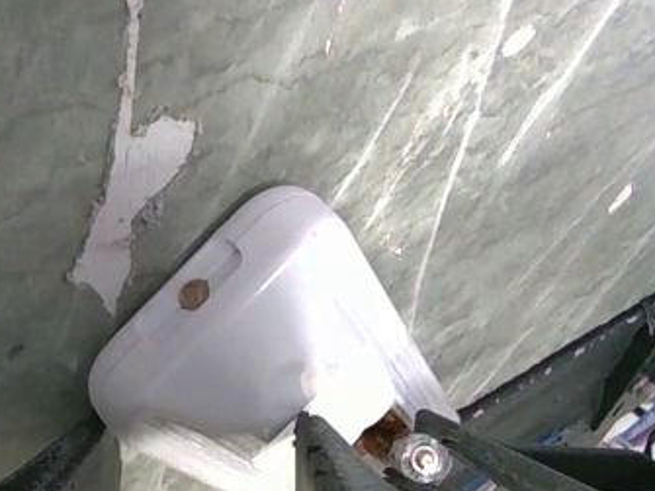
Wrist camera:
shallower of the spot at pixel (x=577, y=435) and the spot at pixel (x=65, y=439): spot at pixel (x=65, y=439)
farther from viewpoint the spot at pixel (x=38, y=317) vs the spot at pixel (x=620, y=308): spot at pixel (x=620, y=308)
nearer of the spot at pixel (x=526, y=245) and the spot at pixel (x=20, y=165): spot at pixel (x=20, y=165)
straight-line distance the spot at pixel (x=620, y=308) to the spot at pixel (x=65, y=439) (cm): 26.0
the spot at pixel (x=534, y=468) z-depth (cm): 16.2
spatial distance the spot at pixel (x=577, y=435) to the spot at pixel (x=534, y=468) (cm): 26.3
